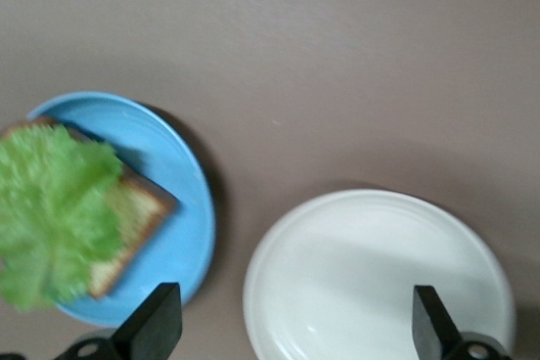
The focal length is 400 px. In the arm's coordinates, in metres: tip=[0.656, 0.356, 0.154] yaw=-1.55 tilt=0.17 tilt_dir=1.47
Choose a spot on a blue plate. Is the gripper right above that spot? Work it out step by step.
Blue plate: pixel (177, 255)
Spot straight below the gripper: (341, 211)
Error right in the picture ≈ -0.144 m
Error up in the picture ≈ -0.045 m
Picture right, in the arm's axes = (cos(yaw), sin(yaw)) = (cos(-1.55), sin(-1.55)) = (0.021, -1.000)
Picture up, in the arm's axes = (-sin(yaw), cos(yaw)) = (1.000, 0.021)
Move = error right * picture right + error up * picture up = -0.144 * (0.021, -1.000) + (-0.045) * (1.000, 0.021) = (-0.048, 0.143) m
Target = tip + move = (0.656, 0.356) + (-0.048, 0.143) = (0.608, 0.499) m
Distance to move = sqrt((-0.048)^2 + 0.143^2) = 0.151 m
Lined up (within 0.02 m)? 0.151 >= 0.02, so no
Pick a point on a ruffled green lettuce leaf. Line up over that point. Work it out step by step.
Ruffled green lettuce leaf: pixel (56, 224)
Spot straight below the gripper: (341, 211)
Error right in the picture ≈ -0.221 m
Error up in the picture ≈ -0.009 m
Picture right, in the arm's axes = (cos(yaw), sin(yaw)) = (cos(-1.55), sin(-1.55)) = (0.021, -1.000)
Picture up, in the arm's axes = (-sin(yaw), cos(yaw)) = (1.000, 0.021)
Move = error right * picture right + error up * picture up = -0.221 * (0.021, -1.000) + (-0.009) * (1.000, 0.021) = (-0.014, 0.221) m
Target = tip + move = (0.656, 0.356) + (-0.014, 0.221) = (0.642, 0.577) m
Distance to move = sqrt((-0.014)^2 + 0.221^2) = 0.221 m
Lined up before moving (within 0.02 m)? 0.221 >= 0.02, so no
